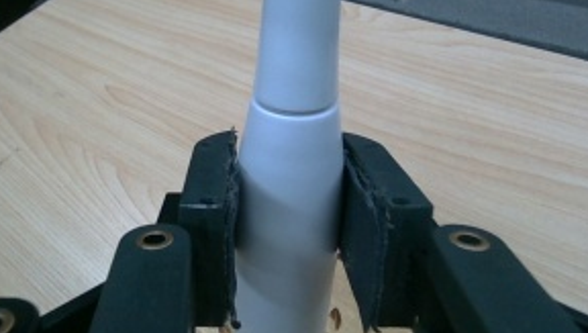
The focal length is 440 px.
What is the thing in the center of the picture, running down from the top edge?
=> It is a smooth, pale grey-white tapered cylinder with a groove around it.
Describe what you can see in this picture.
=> Two black gripper fingers are closed around a smooth, pale grey-white tapered object with a seam around it, above a light wood-grain surface.
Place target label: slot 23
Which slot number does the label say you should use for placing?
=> The label says slot 23.
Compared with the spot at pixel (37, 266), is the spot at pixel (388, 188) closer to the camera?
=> yes
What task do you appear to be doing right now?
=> Gripping a smooth, tapered object
